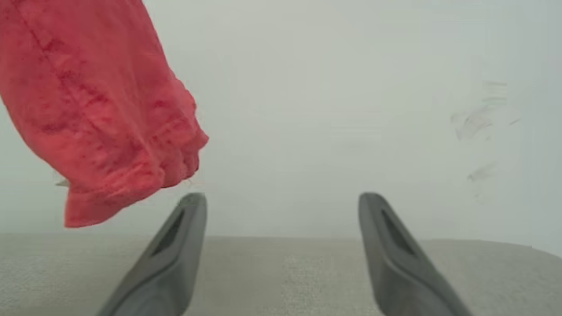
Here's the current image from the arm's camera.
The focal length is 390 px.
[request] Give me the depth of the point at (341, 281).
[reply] The point at (341, 281) appears at a camera distance of 37.7 centimetres.
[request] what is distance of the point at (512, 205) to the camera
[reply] The point at (512, 205) has a depth from the camera of 65.0 centimetres.
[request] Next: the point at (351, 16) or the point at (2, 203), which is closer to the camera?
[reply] Of the point at (351, 16) and the point at (2, 203), the one in front from the camera's view is the point at (351, 16).
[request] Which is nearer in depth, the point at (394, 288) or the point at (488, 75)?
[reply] In the depth comparison of the point at (394, 288) and the point at (488, 75), the closer one is the point at (394, 288).
